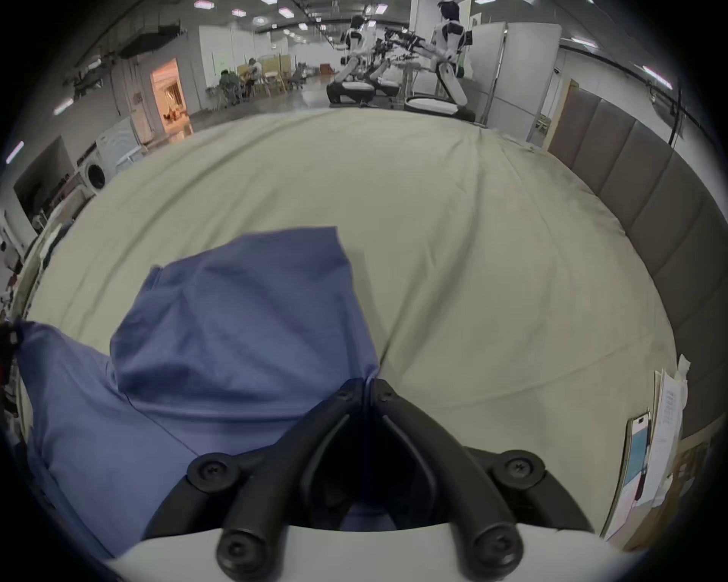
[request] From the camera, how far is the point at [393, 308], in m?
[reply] It's 0.14 m away.
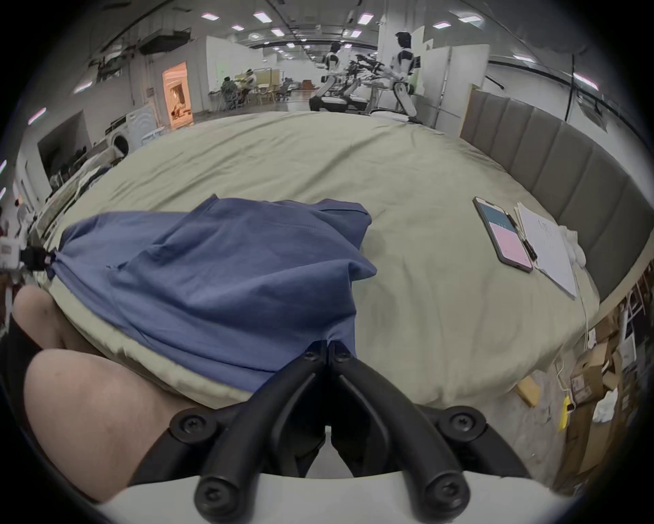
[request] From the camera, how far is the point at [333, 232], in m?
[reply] It's 0.15 m away.
